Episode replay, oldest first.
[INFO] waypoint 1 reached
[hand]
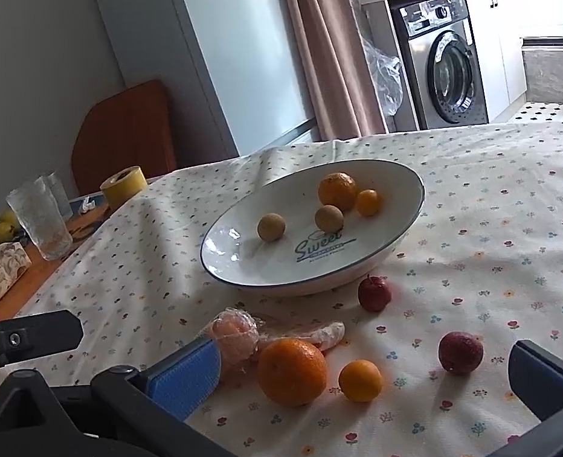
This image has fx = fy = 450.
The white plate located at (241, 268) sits 0.40 meters from the camera.
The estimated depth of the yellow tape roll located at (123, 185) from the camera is 0.72 meters.
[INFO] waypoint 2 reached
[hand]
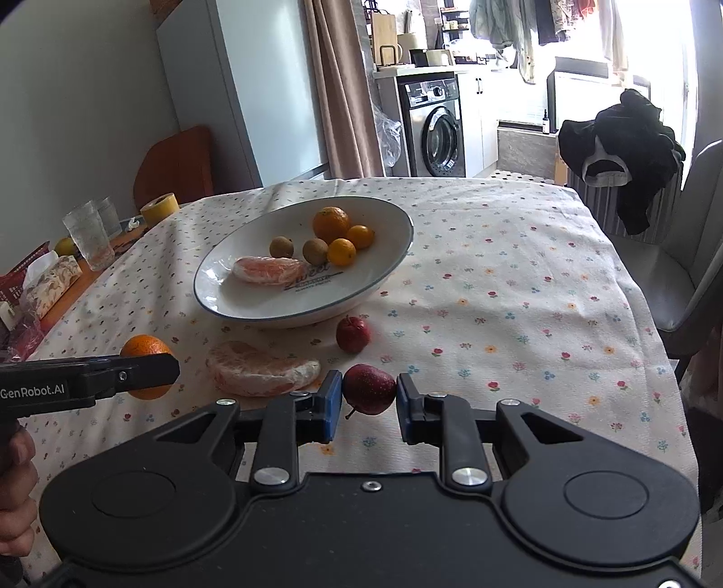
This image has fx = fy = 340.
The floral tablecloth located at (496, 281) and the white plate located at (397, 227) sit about 0.10 meters from each other.
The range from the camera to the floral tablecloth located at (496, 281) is 0.26 meters.
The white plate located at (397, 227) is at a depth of 0.30 meters.
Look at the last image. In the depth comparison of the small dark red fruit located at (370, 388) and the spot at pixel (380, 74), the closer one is the small dark red fruit located at (370, 388).
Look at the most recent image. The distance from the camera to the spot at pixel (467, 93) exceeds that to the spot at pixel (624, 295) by 1.63 meters.
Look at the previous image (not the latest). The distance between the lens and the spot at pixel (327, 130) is 1.40 meters.
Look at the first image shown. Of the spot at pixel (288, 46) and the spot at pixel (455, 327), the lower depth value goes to the spot at pixel (455, 327).
